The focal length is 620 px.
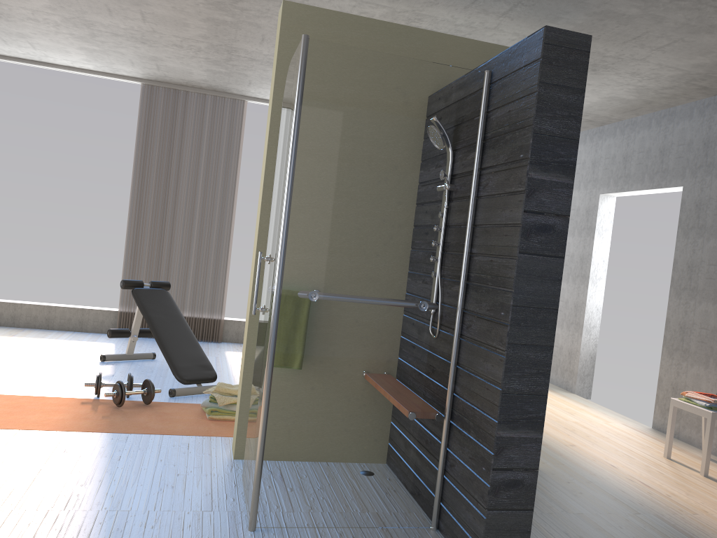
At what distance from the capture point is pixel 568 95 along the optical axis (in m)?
2.38

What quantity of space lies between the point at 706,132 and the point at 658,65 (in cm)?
96

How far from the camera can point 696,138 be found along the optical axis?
201 inches

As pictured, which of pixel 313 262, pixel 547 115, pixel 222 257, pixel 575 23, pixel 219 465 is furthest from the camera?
pixel 222 257

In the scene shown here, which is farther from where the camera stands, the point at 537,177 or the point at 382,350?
the point at 382,350

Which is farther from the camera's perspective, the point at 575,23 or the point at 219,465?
the point at 575,23

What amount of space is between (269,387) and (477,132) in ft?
4.68

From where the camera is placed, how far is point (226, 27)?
466 centimetres

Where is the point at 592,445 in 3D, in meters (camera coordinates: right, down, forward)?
(1.71, 1.28, 4.53)

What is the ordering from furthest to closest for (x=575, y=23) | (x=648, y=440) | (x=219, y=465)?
1. (x=648, y=440)
2. (x=575, y=23)
3. (x=219, y=465)

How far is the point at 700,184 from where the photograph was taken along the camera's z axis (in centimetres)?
502

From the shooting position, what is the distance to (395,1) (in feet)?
12.5

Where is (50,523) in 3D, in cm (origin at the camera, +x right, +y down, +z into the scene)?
(-123, 102, 248)

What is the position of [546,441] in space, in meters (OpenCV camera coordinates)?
(1.36, 1.25, 4.48)

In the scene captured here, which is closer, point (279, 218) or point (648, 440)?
point (279, 218)

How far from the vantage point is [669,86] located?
486 cm

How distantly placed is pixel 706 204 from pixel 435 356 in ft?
11.1

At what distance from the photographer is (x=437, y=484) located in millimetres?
2796

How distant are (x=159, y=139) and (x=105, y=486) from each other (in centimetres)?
463

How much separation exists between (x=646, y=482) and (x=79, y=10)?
511cm

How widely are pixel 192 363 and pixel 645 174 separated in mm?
4306

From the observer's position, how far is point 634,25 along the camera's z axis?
3.78 meters

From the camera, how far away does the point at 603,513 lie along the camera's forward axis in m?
3.24
